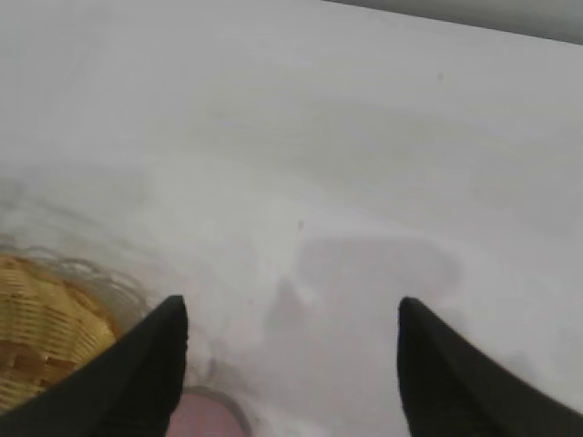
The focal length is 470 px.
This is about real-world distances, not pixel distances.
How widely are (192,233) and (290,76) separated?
0.123 metres

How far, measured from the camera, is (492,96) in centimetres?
28.7

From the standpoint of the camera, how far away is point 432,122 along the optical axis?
0.944 feet

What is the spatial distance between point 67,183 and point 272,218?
14.3 cm

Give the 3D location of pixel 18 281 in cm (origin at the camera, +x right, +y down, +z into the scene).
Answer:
(-15.1, 4.0, 25.9)

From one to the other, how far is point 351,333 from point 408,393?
0.152 m

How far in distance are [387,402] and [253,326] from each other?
83mm

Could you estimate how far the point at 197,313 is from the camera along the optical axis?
276mm

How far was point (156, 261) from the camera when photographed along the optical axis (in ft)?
0.948

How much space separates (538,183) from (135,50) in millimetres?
283

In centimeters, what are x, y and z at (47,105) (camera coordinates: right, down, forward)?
(-17.6, -7.4, 33.8)

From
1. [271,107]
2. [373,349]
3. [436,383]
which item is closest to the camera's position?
[436,383]

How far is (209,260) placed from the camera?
28.5 centimetres

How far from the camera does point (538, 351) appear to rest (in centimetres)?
24.6

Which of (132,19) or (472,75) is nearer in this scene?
(472,75)

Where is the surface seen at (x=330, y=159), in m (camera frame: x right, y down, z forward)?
(0.022, -0.031, 0.292)

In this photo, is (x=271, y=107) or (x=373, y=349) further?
(x=271, y=107)

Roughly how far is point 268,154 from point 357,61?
86 mm

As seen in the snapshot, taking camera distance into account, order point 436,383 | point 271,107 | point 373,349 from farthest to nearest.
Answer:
1. point 271,107
2. point 373,349
3. point 436,383

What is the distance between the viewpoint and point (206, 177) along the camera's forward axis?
0.990 ft

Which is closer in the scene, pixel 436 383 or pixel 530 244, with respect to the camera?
pixel 436 383

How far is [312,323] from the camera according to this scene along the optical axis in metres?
0.265

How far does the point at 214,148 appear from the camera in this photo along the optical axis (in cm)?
30.7
